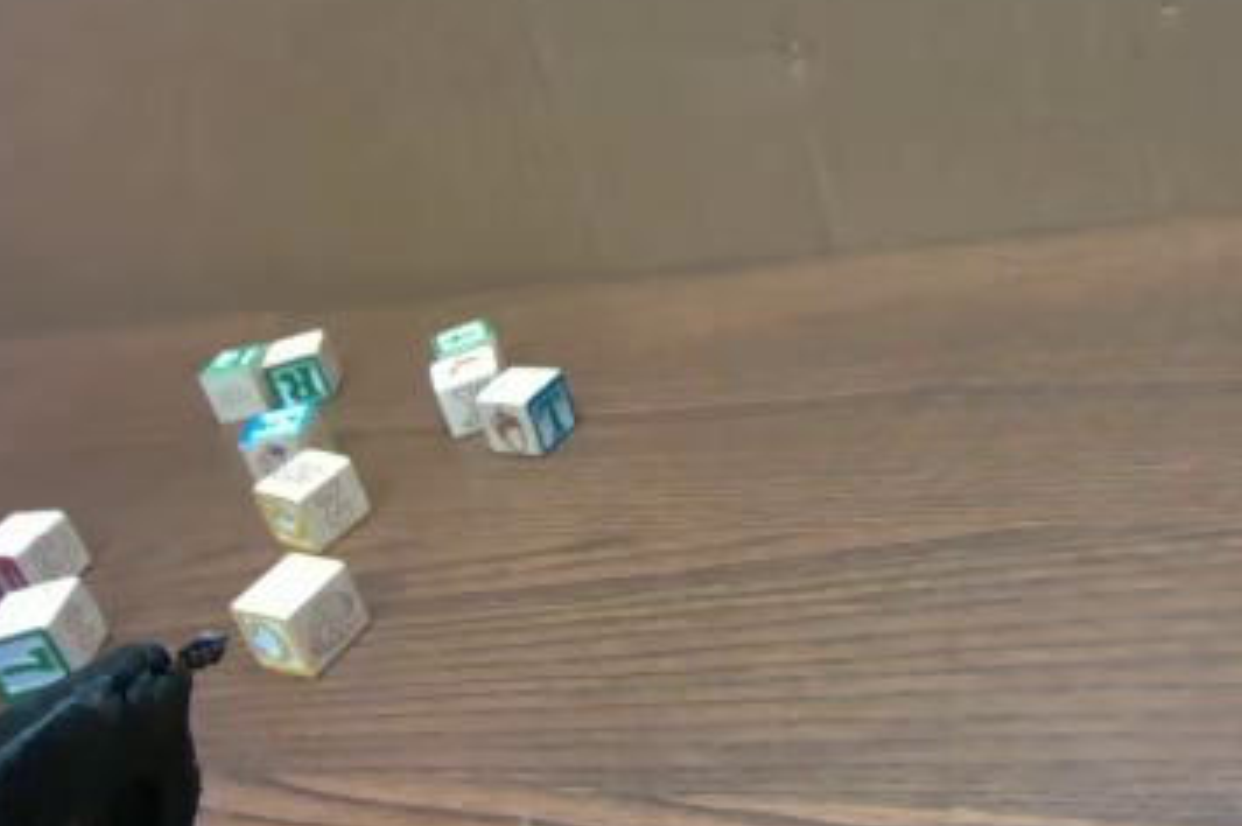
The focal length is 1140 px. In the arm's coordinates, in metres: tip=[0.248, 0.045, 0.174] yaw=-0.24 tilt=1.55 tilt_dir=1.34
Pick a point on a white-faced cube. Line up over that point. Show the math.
White-faced cube: at (40, 635)
Where the gripper would land: below the picture
Offset right in the picture ~ -0.322 m
Offset up in the picture ~ 0.250 m
Picture right, in the arm's axes = (cos(yaw), sin(yaw)) = (cos(-0.24), sin(-0.24)) = (0.971, -0.238)
Picture up, in the arm's axes = (-sin(yaw), cos(yaw)) = (0.238, 0.971)
Move = offset right * picture right + offset up * picture up = -0.322 * (0.971, -0.238) + 0.250 * (0.238, 0.971) = (-0.253, 0.319) m
Goal = tip + move = (0.248, 0.045) + (-0.253, 0.319) = (-0.005, 0.364) m
Length of the move = sqrt((-0.253)**2 + 0.319**2) = 0.407 m
Lined up already (within 0.02 m)? 0.407 >= 0.02, so no
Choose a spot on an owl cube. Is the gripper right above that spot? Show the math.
Owl cube: at (302, 614)
Where the gripper would land: below the picture
Offset right in the picture ~ -0.212 m
Offset up in the picture ~ 0.238 m
Picture right, in the arm's axes = (cos(yaw), sin(yaw)) = (cos(-0.24), sin(-0.24)) = (0.971, -0.238)
Picture up, in the arm's axes = (-sin(yaw), cos(yaw)) = (0.238, 0.971)
Move = offset right * picture right + offset up * picture up = -0.212 * (0.971, -0.238) + 0.238 * (0.238, 0.971) = (-0.149, 0.282) m
Goal = tip + move = (0.248, 0.045) + (-0.149, 0.282) = (0.099, 0.327) m
Length of the move = sqrt((-0.149)**2 + 0.282**2) = 0.319 m
Lined up (within 0.02 m)? 0.319 >= 0.02, so no
